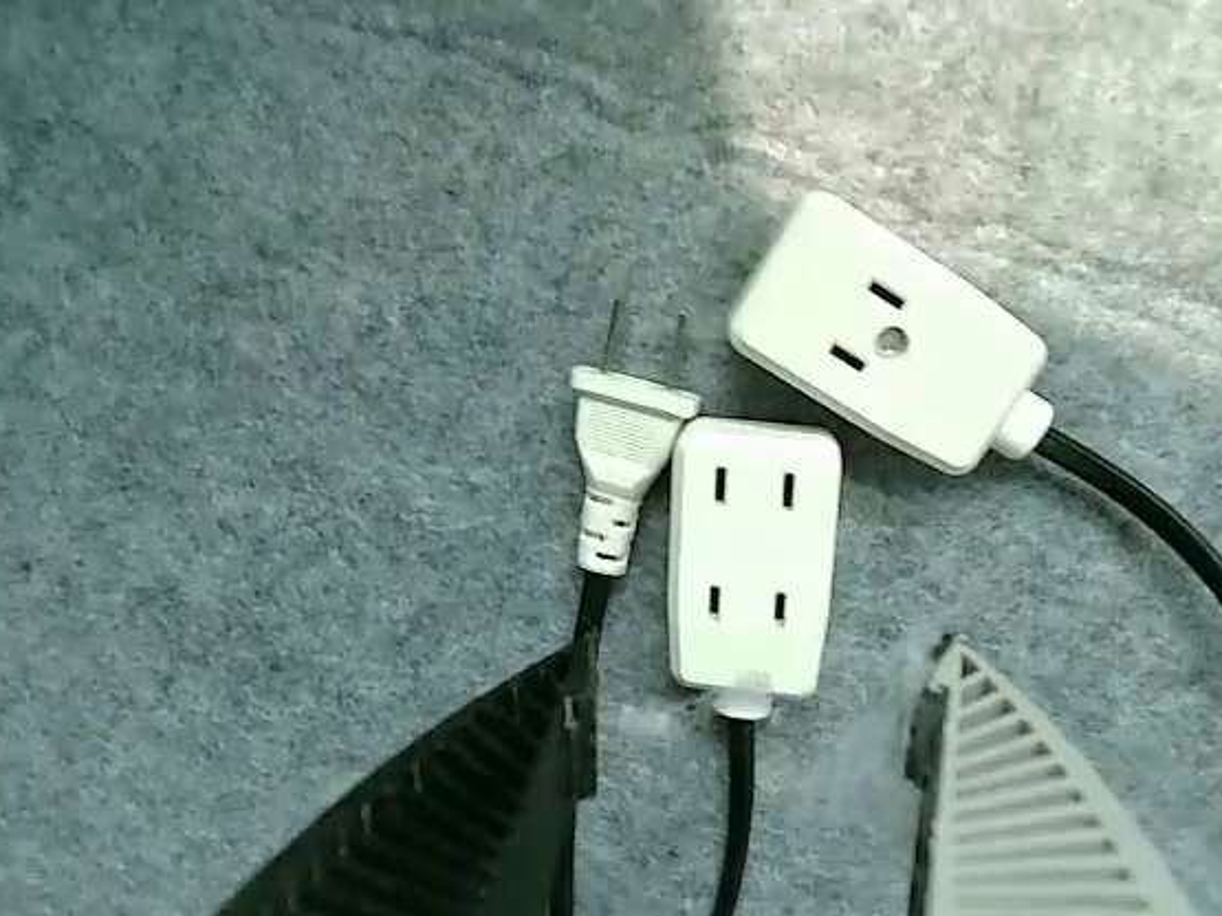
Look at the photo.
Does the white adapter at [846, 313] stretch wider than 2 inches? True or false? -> False.
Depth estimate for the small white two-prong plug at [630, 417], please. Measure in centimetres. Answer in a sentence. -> The small white two-prong plug at [630, 417] has a depth from the camera of 18.7 centimetres.
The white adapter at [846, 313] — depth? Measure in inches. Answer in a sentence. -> Seen from the camera, the white adapter at [846, 313] lies at a depth of 6.5 inches.
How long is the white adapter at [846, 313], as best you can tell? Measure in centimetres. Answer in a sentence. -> The longest side of the white adapter at [846, 313] is approximately 5.6 centimetres.
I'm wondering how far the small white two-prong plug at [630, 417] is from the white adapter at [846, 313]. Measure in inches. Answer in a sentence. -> distance from the white adapter at [846, 313] to the small white two-prong plug at [630, 417] is roughly 1.8 inches
